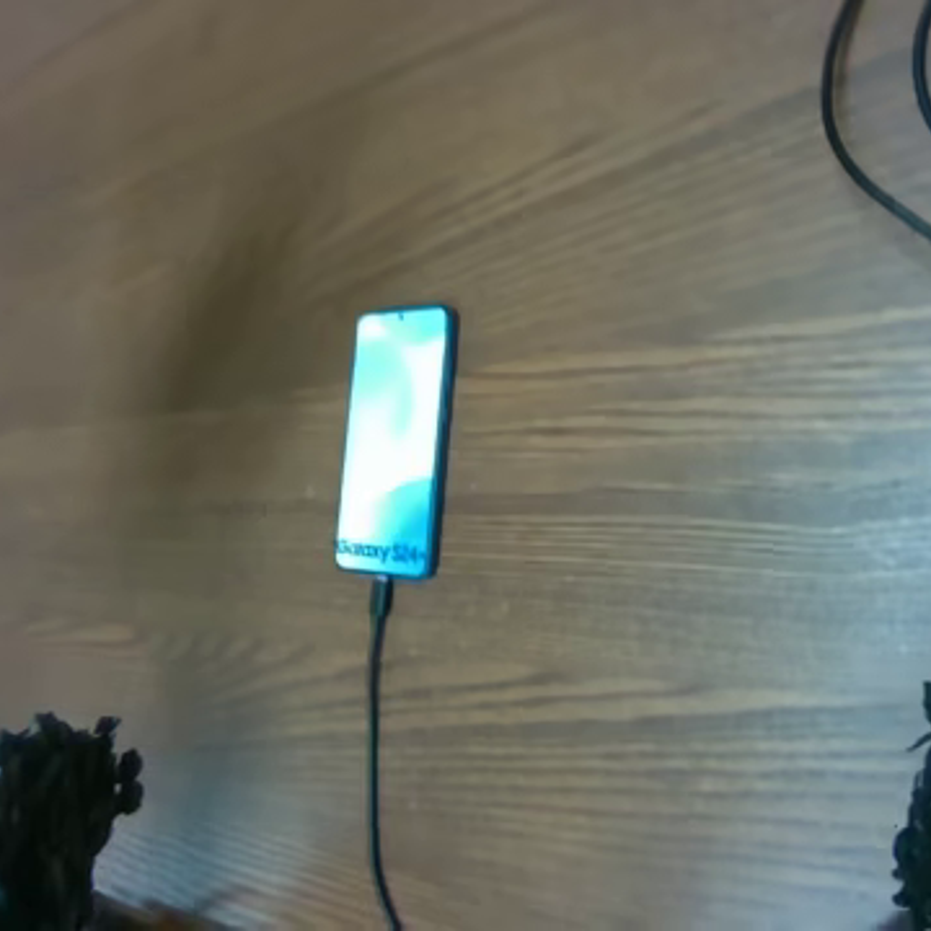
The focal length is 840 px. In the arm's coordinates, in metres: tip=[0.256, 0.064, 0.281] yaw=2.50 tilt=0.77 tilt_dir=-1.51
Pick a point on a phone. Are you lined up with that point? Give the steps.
Phone: pixel (389, 518)
Going straight down, the gripper lands at: (900, 629)
Error right in the image ≈ -0.272 m
Error up in the image ≈ 0.053 m
Image right, in the arm's axes = (cos(yaw), sin(yaw)) = (cos(2.50), sin(2.50)) = (-0.801, 0.598)
Image up, in the arm's axes = (-sin(yaw), cos(yaw)) = (-0.598, -0.801)
Move = error right * image right + error up * image up = -0.272 * (-0.801, 0.598) + 0.053 * (-0.598, -0.801) = (0.186, -0.205) m
New position = tip + move = (0.256, 0.064) + (0.186, -0.205) = (0.442, -0.141) m
Distance to move = sqrt(0.186^2 + (-0.205)^2) = 0.277 m
Lined up (within 0.02 m)? 0.277 >= 0.02, so no
